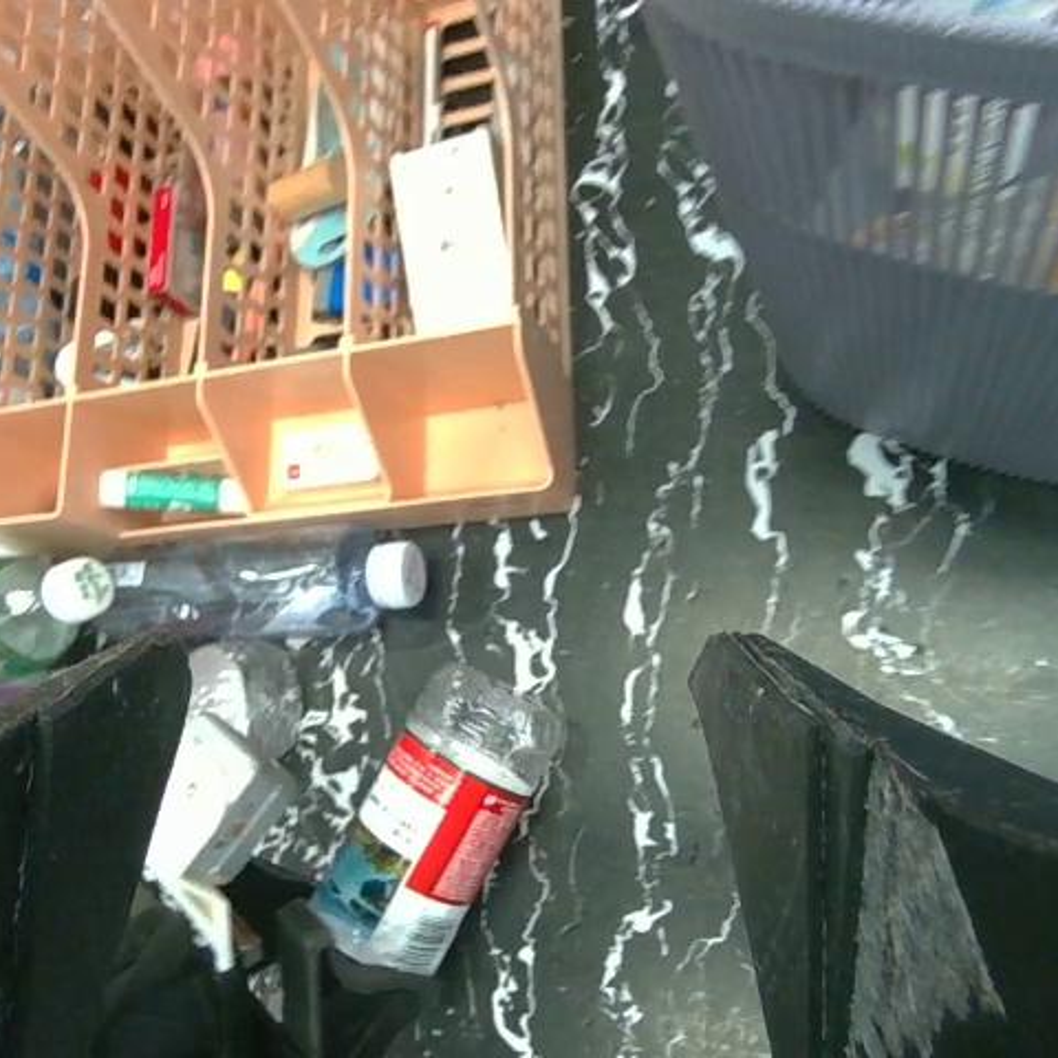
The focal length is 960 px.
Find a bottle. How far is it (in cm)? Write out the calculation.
Location: (477, 748)
Edge pixels: (372, 788), (496, 858)
Size in pixels = sqrt((496 - 372)**2 + (858 - 788)**2) = 142 px
Physical size ~ 6.0 cm
Depth = focal length * physical size / size in pixels = 960 * 6.0 / 142 = 40.6 cm
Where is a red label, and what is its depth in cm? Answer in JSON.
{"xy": [483, 810], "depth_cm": 39.2}
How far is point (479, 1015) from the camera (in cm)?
43.9
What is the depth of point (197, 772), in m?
0.301
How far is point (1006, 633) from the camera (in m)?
0.399
